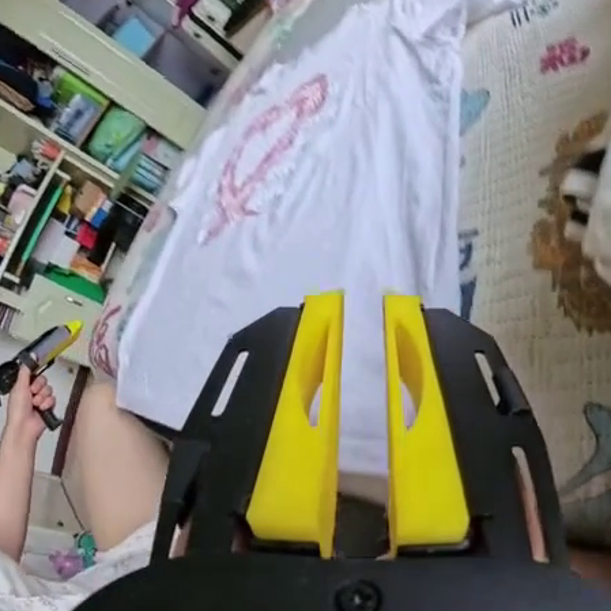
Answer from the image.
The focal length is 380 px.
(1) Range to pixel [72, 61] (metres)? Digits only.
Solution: 2.795
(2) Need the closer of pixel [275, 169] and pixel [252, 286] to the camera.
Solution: pixel [252, 286]
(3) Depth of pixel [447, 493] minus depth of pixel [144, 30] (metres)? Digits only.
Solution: -3.210
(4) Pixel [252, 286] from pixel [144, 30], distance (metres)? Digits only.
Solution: 4.262
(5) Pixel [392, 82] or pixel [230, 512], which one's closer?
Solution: pixel [230, 512]
